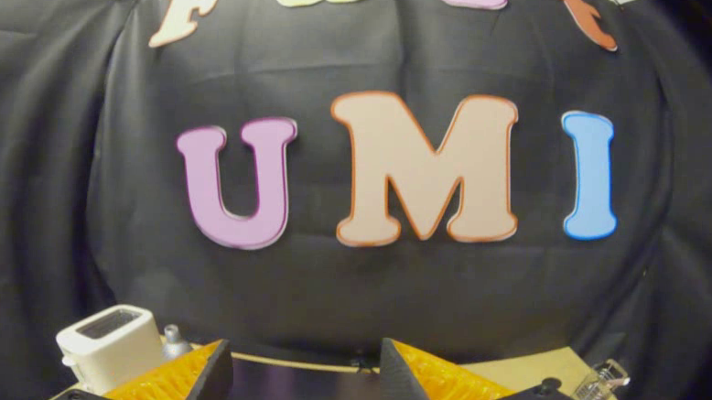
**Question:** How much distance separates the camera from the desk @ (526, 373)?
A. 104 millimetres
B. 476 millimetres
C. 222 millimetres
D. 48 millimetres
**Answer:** B. 476 millimetres

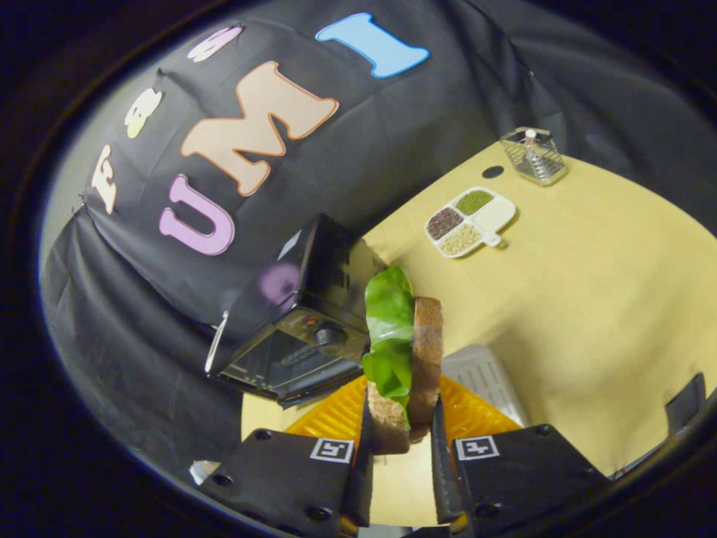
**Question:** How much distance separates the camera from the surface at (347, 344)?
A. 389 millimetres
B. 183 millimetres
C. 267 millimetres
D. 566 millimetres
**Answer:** C. 267 millimetres

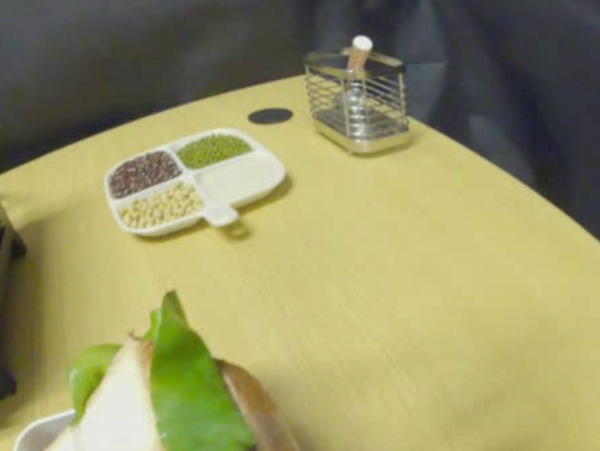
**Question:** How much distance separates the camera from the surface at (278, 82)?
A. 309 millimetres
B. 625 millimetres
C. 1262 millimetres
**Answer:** B. 625 millimetres

